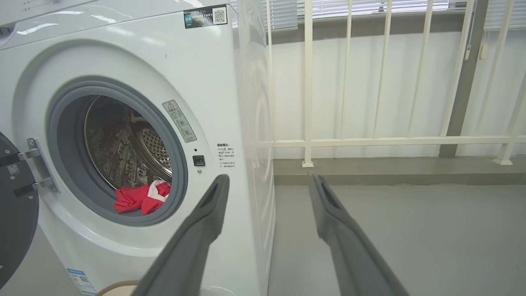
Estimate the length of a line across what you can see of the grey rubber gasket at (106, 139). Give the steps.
Real span ≈ 32.5 cm
Endpoints: (66, 85), (165, 218)
Span in pixels = √((165 − 66)² + (218 − 85)²) = 166 px
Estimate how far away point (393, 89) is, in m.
1.12
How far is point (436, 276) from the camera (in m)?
0.60
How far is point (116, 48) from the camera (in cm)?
32.6
